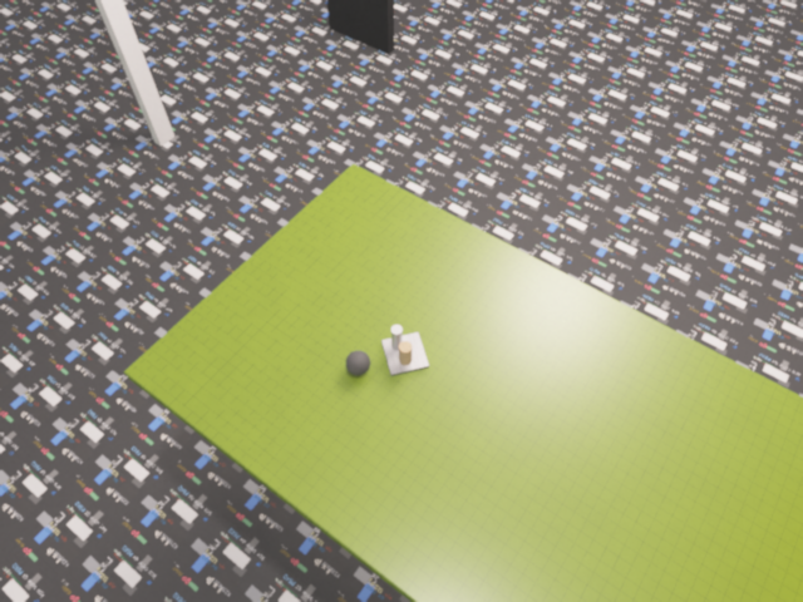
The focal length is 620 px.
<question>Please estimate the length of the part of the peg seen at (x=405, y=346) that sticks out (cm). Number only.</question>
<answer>5</answer>
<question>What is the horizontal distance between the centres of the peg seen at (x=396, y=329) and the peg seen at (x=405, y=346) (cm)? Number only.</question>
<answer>3</answer>
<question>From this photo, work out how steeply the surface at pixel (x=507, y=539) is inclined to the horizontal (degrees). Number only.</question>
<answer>0</answer>
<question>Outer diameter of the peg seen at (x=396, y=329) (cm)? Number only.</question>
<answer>2</answer>
